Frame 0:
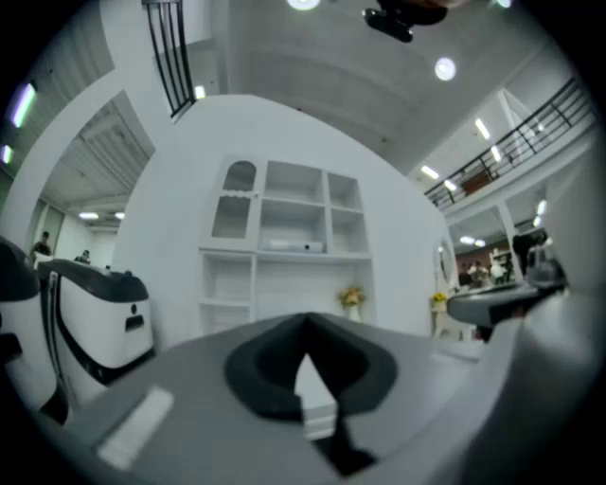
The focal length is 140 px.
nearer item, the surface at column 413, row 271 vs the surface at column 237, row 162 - The surface at column 237, row 162
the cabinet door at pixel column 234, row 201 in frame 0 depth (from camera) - 708 mm
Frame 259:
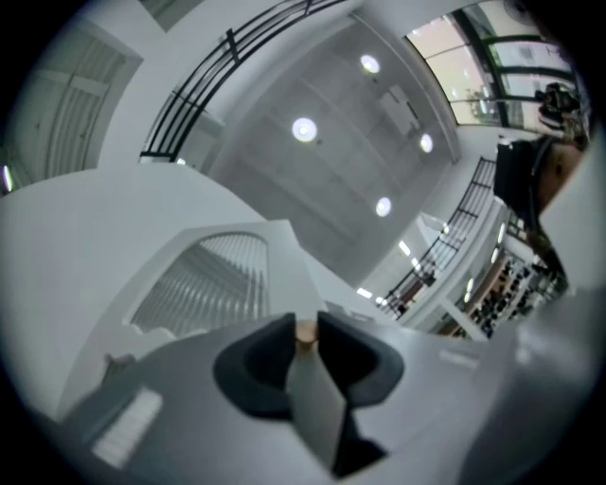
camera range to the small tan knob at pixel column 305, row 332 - 105 mm
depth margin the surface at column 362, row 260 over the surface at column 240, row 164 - 1769 mm
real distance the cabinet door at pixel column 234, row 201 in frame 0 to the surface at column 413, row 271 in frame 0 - 1624 mm
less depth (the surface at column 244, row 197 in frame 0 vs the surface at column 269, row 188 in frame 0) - The surface at column 244, row 197 in frame 0
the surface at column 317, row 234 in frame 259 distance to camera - 4808 mm
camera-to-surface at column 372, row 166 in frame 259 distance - 3907 mm
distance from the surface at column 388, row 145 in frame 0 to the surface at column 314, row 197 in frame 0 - 5476 mm
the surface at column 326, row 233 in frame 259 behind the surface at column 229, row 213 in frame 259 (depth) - 3609 mm
